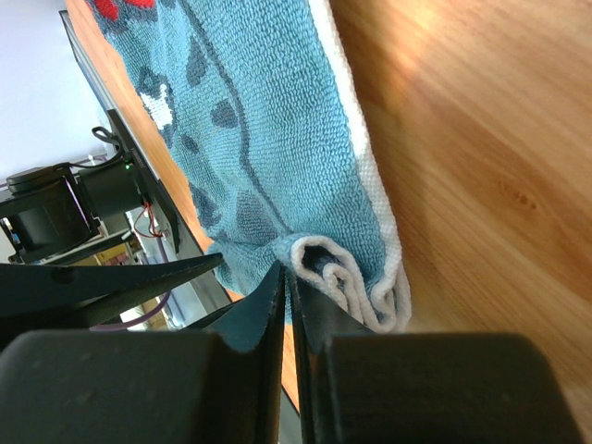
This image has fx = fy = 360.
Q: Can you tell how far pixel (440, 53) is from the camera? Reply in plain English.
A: It's roughly 7.1 cm from the lens.
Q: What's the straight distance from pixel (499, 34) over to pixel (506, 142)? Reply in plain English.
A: roughly 1.9 cm
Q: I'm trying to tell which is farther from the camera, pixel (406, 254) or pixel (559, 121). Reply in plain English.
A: pixel (406, 254)
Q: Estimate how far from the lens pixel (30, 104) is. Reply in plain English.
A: It's about 59.7 cm away.
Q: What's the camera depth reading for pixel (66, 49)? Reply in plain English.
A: Close to 56.6 cm.
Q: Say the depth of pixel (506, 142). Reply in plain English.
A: It's 6.7 cm away.
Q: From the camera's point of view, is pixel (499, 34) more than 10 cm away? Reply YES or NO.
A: NO
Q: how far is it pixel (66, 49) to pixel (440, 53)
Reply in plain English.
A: approx 67.5 cm
